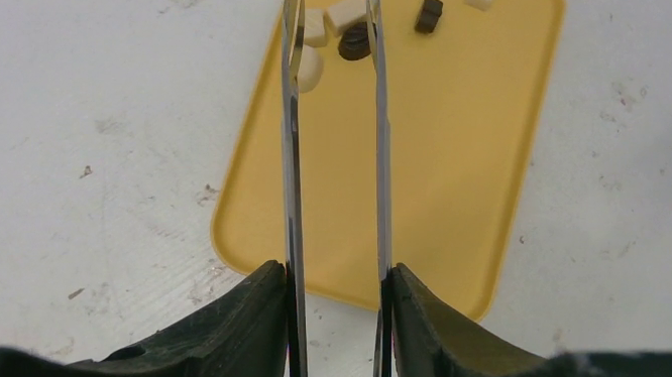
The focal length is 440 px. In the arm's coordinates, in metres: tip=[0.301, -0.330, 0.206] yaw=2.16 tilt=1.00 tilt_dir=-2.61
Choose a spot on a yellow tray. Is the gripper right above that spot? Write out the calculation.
Yellow tray: pixel (468, 71)
Where the gripper would land: (325, 270)
Gap right in the image ≈ 0.114 m
Gap up in the image ≈ 0.162 m
Image right, in the arm's axes = (cos(yaw), sin(yaw)) = (cos(2.16), sin(2.16)) = (-0.556, 0.831)
Image up, in the arm's axes = (-sin(yaw), cos(yaw)) = (-0.831, -0.556)
Move = gap right × image right + gap up × image up = 0.114 × (-0.556, 0.831) + 0.162 × (-0.831, -0.556) = (-0.198, 0.005) m
New position = tip + move = (0.301, -0.330) + (-0.198, 0.005) = (0.103, -0.325) m
Length of the move = √((-0.198)² + 0.005²) = 0.198 m
Lined up (within 0.02 m)? 0.198 ≥ 0.02, so no
